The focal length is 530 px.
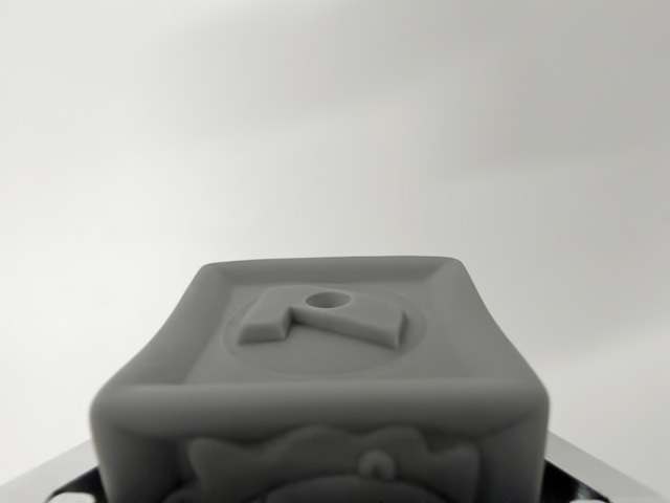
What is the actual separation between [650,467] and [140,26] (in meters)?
0.324

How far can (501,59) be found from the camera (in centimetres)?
22.5

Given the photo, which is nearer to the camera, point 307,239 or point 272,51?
point 272,51

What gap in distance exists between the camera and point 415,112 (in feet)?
0.758

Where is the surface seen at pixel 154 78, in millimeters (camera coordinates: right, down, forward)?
(-81, -75, 228)

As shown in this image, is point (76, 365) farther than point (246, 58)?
Yes

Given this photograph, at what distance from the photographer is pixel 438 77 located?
227mm

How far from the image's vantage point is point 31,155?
0.237 meters

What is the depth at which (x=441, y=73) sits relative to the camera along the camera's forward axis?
227 millimetres

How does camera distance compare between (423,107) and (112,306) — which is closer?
(423,107)

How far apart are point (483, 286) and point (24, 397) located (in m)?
0.235

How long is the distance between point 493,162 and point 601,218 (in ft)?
0.185

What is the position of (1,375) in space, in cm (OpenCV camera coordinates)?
(-17.1, 6.1, 26.7)

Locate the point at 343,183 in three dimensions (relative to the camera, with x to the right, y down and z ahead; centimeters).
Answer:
(0.0, -3.1, 23.9)

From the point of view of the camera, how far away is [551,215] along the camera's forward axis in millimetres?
242

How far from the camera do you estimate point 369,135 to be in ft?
0.767

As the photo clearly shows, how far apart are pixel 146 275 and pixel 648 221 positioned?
0.234 m

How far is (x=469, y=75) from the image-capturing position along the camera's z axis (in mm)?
227

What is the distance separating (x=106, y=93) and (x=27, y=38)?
38mm

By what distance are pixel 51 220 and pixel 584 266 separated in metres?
0.247

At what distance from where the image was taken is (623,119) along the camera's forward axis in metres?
0.231
